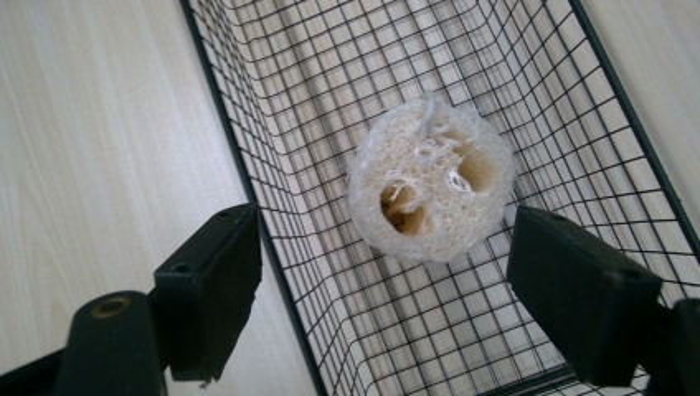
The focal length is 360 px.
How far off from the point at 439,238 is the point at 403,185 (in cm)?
2.4

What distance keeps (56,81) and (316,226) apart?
8.11 inches

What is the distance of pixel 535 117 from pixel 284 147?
0.150 m

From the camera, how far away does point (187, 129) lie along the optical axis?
9.09 inches

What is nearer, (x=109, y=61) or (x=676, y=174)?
(x=676, y=174)

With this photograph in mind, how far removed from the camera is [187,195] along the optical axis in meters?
0.227

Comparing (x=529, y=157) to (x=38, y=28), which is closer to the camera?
(x=529, y=157)

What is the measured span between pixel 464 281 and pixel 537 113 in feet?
0.351

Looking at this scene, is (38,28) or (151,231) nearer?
(151,231)

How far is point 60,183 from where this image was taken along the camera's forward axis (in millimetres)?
236

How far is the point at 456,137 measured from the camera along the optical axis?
131 mm

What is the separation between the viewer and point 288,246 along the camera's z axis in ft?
0.716

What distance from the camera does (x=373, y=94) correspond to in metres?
0.221

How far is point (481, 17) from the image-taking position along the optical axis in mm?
218

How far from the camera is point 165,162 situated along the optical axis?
0.230 metres

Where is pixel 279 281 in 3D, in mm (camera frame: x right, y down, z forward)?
(-26, 32, 135)

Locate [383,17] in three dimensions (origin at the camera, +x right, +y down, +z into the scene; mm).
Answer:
(22, -113, 224)
